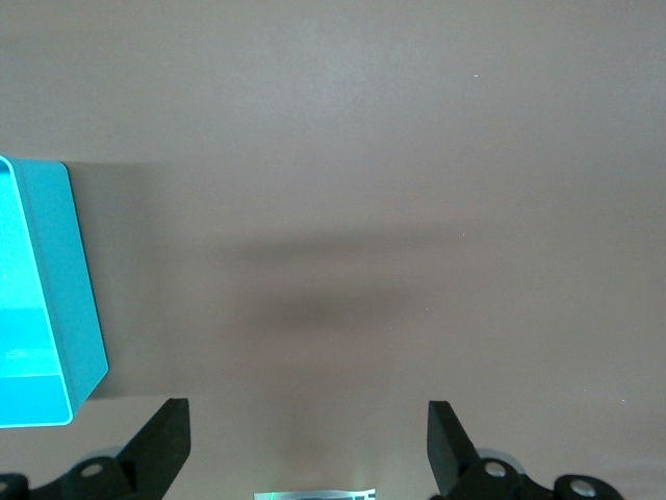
distance camera pixel (104, 222)
(Unit: centimeters) Digits only.
52.9
Ranking pixel (207, 125) and pixel (59, 467) by distance from the camera, which comes out farther?
pixel (59, 467)
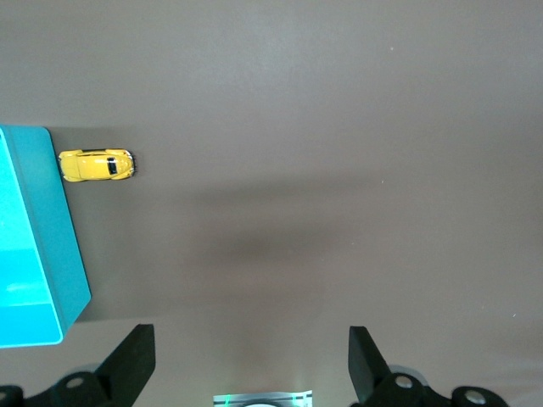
distance camera the car at (97, 165)
(Unit: centimeters) Digits only.
49.0
